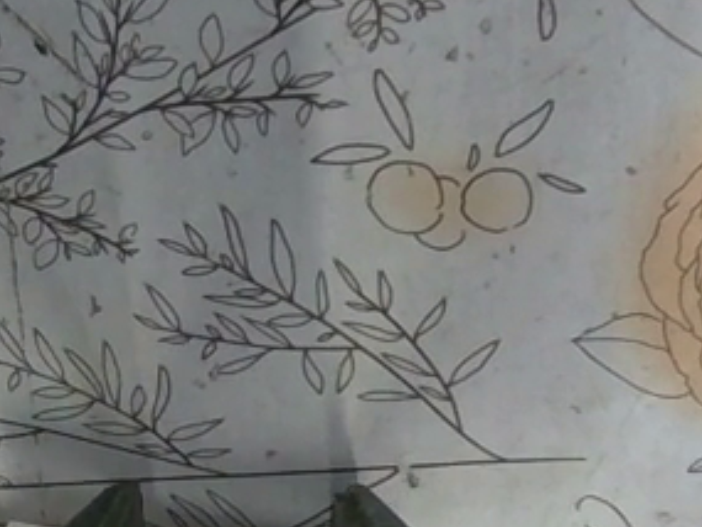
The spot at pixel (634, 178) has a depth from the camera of 0.127m.
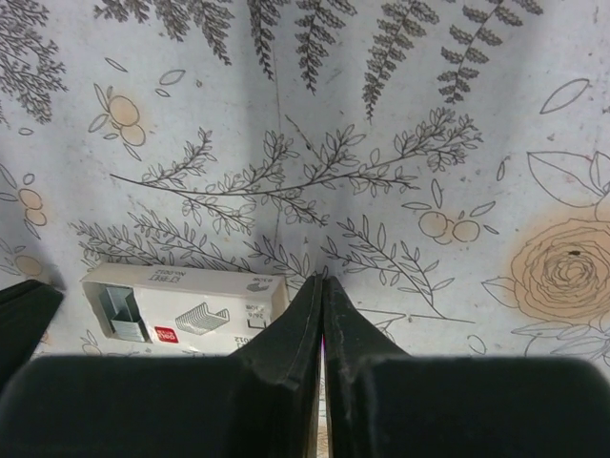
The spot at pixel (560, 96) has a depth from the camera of 0.104m.
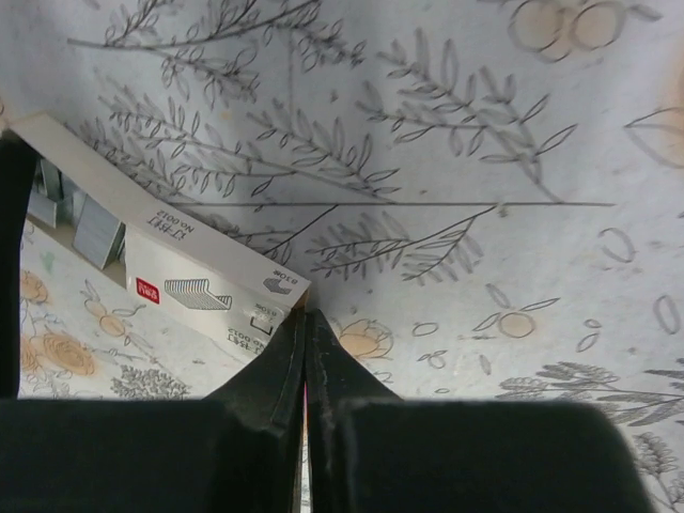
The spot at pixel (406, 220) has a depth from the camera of 0.123m.
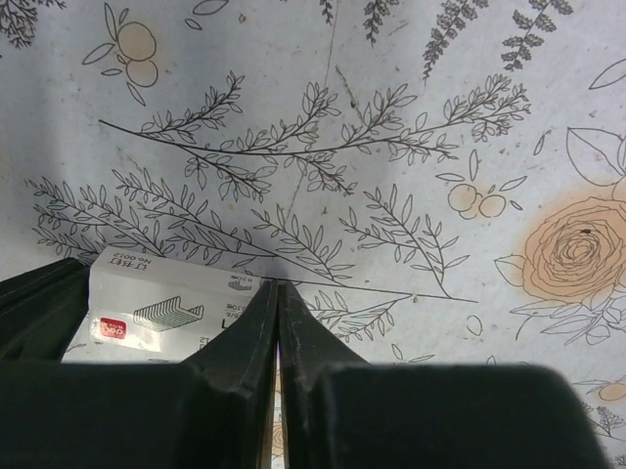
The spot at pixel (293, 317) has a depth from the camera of 0.106m.
